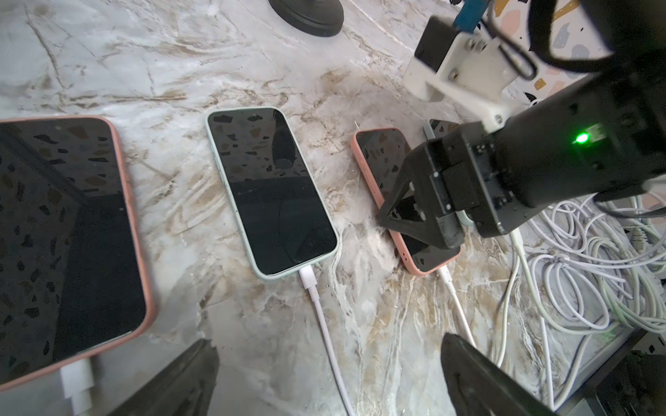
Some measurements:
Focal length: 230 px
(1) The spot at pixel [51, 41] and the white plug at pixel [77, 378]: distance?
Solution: approx. 9.3 inches
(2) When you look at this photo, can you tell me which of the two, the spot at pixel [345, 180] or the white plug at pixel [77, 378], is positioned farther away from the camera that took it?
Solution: the spot at pixel [345, 180]
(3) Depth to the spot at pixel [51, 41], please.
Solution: approx. 7.3 inches
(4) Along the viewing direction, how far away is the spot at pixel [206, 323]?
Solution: approx. 5.9 inches
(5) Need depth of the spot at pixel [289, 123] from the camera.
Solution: approx. 9.5 inches
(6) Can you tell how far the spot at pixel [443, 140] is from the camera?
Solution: approx. 6.0 inches
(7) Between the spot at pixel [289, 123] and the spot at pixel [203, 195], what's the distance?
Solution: approx. 4.4 inches
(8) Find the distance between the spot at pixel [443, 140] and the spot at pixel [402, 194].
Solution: approx. 2.0 inches
